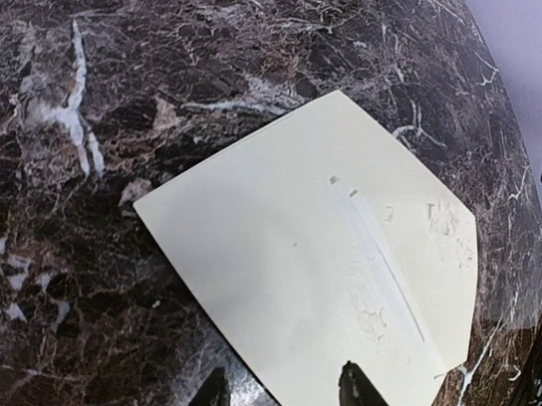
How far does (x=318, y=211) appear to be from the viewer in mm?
164

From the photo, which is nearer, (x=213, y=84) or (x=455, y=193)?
(x=213, y=84)

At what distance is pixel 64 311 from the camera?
0.099 meters

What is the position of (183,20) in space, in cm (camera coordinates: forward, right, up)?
(14.8, -4.3, 8.9)

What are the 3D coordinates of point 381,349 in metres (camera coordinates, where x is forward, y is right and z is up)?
(0.172, 0.061, -0.082)

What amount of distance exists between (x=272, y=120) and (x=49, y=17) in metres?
0.117

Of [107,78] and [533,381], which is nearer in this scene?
[107,78]

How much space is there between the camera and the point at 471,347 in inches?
9.59

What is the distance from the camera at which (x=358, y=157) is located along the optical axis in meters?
0.181

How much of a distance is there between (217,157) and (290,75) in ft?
0.235

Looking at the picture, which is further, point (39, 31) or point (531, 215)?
point (531, 215)

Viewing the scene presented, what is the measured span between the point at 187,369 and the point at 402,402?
142 mm

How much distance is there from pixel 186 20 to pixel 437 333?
0.244m

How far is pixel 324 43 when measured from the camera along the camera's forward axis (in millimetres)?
203

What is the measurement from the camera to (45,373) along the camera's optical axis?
9.0cm

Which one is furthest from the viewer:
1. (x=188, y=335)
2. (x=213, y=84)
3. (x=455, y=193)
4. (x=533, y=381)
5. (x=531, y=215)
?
(x=531, y=215)

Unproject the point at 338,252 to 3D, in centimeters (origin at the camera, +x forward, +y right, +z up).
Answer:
(16.6, 3.3, -2.4)

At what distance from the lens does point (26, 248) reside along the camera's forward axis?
9.6cm

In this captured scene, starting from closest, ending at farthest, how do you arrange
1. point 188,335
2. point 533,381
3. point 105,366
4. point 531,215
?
point 105,366 < point 188,335 < point 533,381 < point 531,215

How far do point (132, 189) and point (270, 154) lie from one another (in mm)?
65

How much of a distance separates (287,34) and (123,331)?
6.93 inches

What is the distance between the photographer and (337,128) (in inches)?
7.09

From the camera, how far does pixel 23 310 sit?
9.1 centimetres
